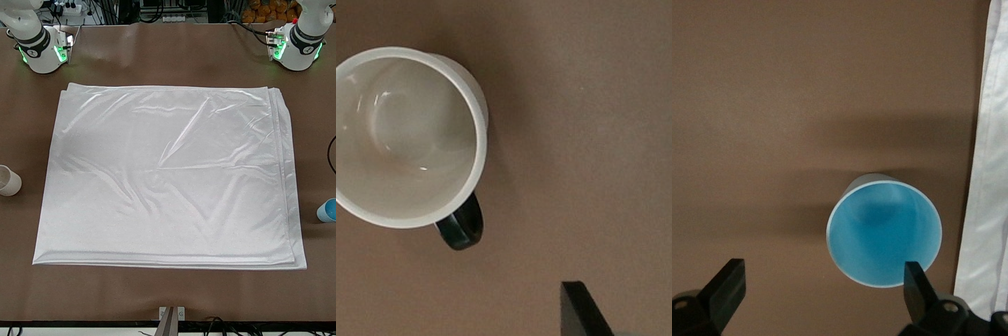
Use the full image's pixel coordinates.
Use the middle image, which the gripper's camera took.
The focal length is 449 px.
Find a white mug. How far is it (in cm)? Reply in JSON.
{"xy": [398, 136], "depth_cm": 32.2}
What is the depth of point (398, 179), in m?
0.302
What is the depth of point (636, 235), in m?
0.315
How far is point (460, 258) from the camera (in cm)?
33.3
